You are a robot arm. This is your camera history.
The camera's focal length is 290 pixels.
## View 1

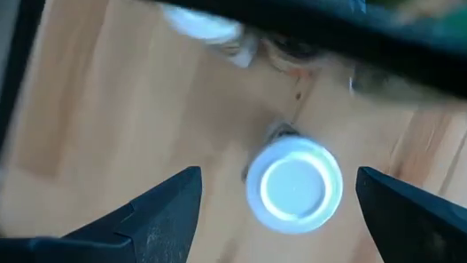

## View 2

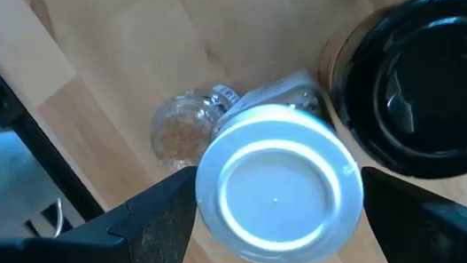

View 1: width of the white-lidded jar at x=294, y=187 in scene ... 5 cm
